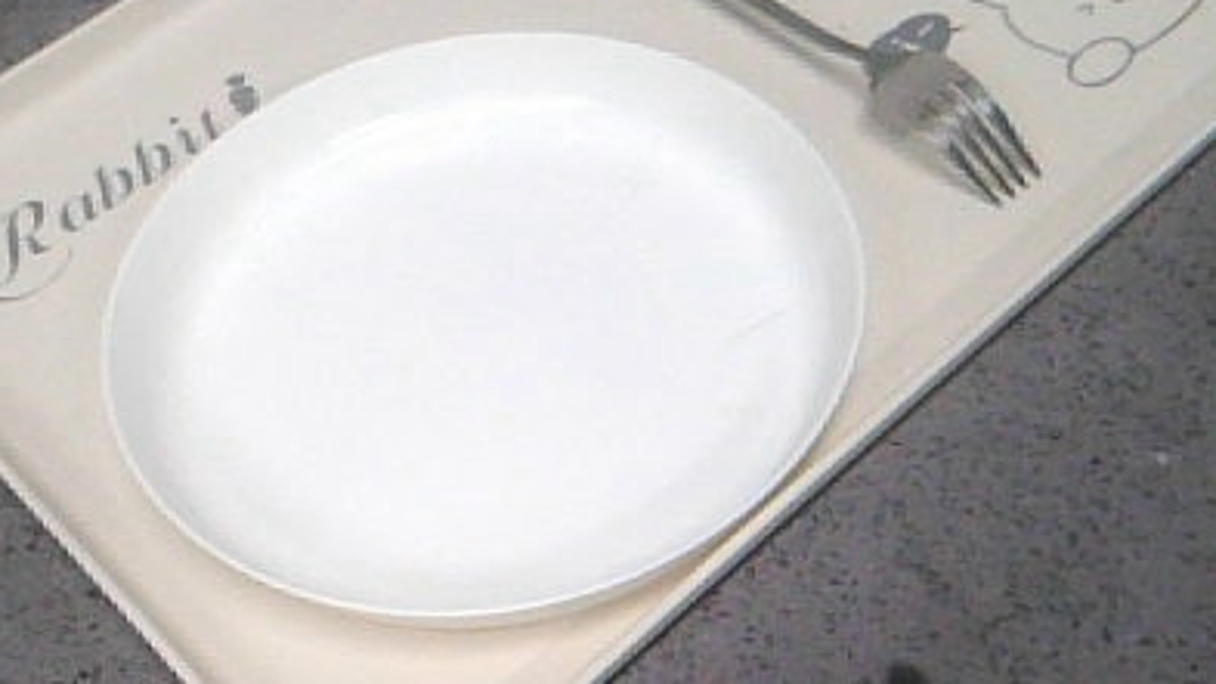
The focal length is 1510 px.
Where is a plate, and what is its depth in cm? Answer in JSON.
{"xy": [490, 320], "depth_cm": 38.0}
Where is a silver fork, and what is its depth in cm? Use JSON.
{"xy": [929, 100], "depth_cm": 39.1}
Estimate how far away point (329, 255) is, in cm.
39.9
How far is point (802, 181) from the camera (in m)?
0.377
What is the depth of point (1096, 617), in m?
0.320
